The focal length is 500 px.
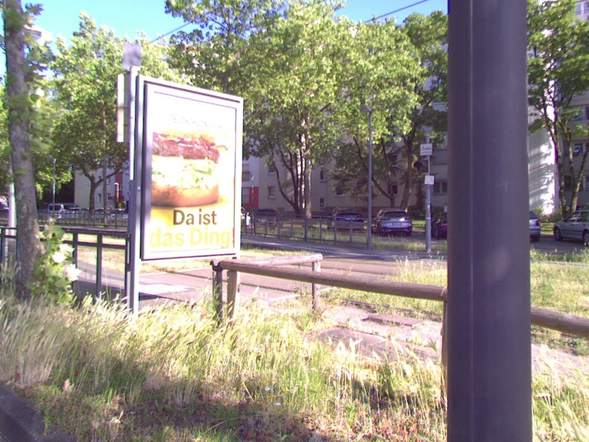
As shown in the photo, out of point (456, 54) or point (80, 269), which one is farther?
point (80, 269)

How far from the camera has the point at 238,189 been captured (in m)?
6.22

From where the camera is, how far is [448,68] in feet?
6.60

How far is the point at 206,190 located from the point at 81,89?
1220 inches

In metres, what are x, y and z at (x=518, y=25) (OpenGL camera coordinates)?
(0.87, 0.73, -1.88)

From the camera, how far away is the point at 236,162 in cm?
622

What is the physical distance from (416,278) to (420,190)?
37052 millimetres

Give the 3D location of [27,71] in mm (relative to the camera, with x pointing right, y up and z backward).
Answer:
(-2932, 1593, -5465)

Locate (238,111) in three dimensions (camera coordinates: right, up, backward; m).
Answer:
(-0.71, 1.35, -6.26)

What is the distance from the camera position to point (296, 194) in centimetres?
4484

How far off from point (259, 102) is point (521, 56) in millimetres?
29107

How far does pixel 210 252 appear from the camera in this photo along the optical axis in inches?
235

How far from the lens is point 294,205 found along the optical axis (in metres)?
51.1

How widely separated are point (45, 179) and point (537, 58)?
7180 cm

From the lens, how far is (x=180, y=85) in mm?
5693

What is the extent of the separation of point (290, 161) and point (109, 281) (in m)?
36.1

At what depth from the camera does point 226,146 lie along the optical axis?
20.2 feet

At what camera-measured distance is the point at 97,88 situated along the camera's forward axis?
96.9ft

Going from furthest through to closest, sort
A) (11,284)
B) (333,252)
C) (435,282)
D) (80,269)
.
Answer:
(333,252) → (435,282) → (11,284) → (80,269)

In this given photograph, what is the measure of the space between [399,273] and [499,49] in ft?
29.6

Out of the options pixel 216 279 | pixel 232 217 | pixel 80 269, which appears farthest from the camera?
pixel 216 279

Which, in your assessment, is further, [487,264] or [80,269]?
[487,264]

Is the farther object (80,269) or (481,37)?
(80,269)
